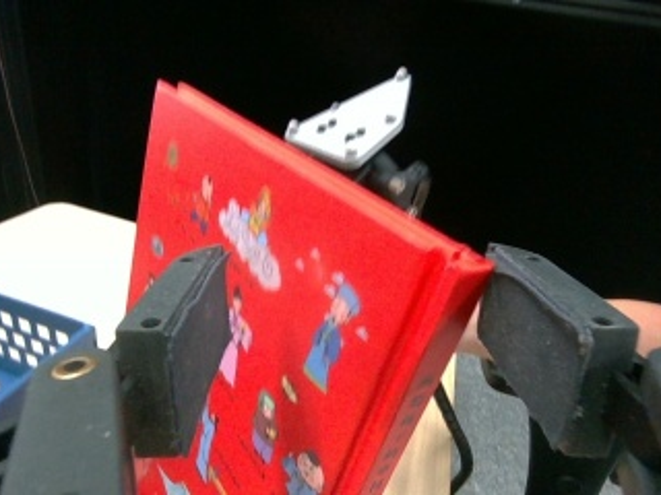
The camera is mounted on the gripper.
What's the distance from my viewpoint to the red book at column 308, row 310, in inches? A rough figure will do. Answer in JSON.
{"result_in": 5}
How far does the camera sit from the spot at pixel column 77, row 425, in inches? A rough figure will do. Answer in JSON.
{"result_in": 2}
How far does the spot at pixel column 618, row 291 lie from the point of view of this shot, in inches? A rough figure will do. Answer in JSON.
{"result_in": 48}
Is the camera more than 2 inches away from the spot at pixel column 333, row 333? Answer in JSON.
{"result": true}
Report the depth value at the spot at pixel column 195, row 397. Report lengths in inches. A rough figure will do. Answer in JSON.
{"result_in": 3}
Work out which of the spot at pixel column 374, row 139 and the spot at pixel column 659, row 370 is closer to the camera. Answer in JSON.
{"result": "spot at pixel column 659, row 370"}
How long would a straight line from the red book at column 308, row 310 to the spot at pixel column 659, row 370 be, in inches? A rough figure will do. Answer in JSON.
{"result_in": 3}
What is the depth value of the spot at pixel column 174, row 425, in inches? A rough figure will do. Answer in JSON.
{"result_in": 3}
